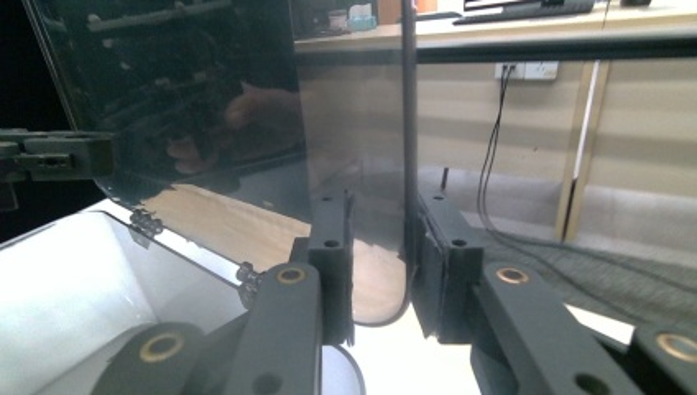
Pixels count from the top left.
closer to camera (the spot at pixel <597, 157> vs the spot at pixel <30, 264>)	the spot at pixel <30, 264>
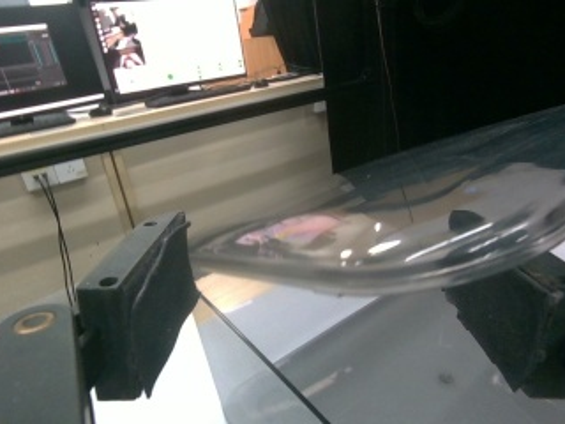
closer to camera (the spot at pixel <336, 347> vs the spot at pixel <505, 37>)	the spot at pixel <336, 347>
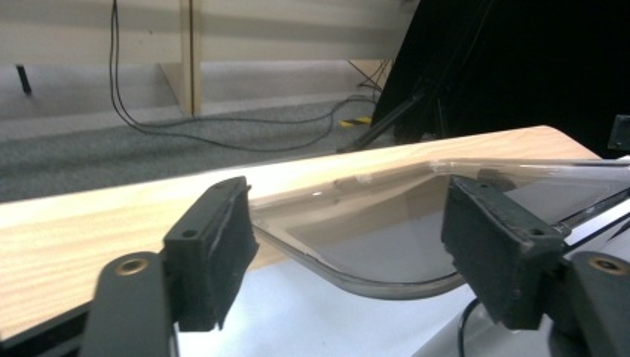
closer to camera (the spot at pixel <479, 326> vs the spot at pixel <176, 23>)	the spot at pixel <479, 326>
